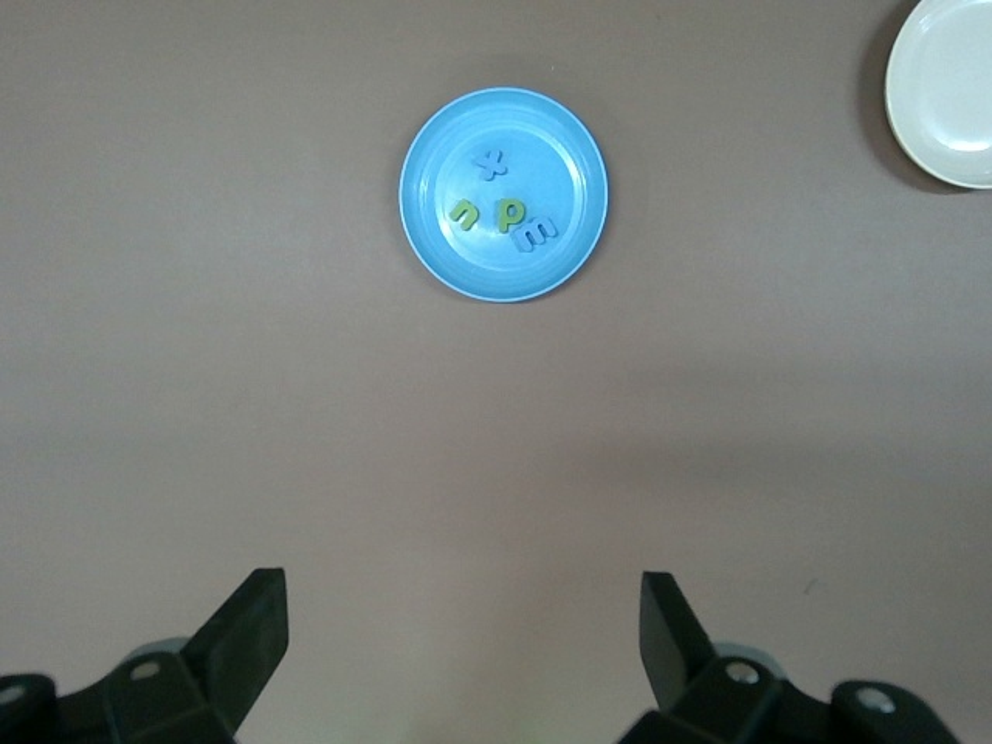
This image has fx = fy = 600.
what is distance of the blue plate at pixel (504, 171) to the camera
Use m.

About 0.584m

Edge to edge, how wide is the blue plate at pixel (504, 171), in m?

About 0.198m

